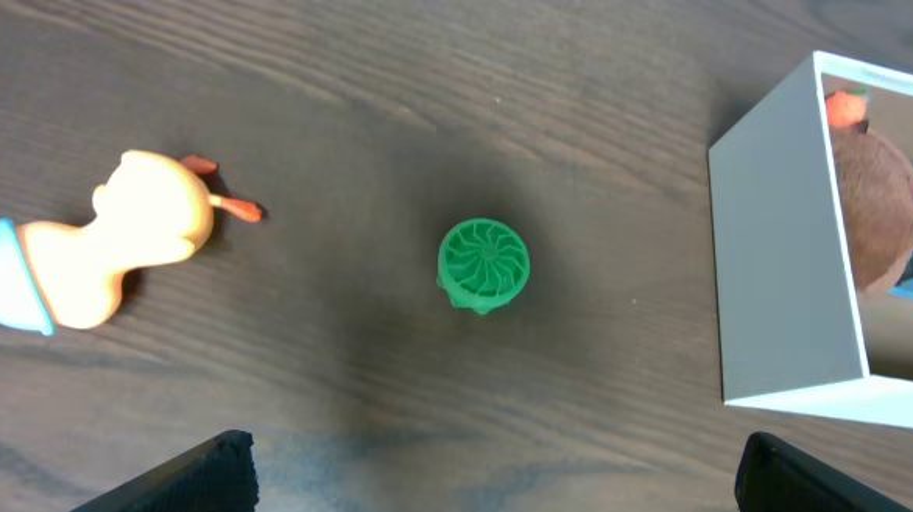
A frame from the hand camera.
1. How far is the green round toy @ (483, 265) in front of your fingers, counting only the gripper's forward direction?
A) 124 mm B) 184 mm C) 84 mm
B) 184 mm
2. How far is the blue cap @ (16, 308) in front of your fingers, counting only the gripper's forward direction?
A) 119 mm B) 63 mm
A) 119 mm
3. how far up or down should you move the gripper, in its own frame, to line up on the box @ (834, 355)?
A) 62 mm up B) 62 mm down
B) 62 mm down
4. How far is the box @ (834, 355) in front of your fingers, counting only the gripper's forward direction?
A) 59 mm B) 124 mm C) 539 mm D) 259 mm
B) 124 mm
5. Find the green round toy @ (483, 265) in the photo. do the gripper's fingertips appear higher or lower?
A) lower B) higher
A) lower
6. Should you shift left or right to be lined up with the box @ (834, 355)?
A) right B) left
A) right
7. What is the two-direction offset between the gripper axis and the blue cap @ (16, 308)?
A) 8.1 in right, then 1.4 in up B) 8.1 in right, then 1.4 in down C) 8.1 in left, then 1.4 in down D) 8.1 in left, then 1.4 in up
C) 8.1 in left, then 1.4 in down
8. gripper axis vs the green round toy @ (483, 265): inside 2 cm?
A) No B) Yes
A) No
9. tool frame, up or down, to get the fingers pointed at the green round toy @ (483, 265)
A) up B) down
B) down
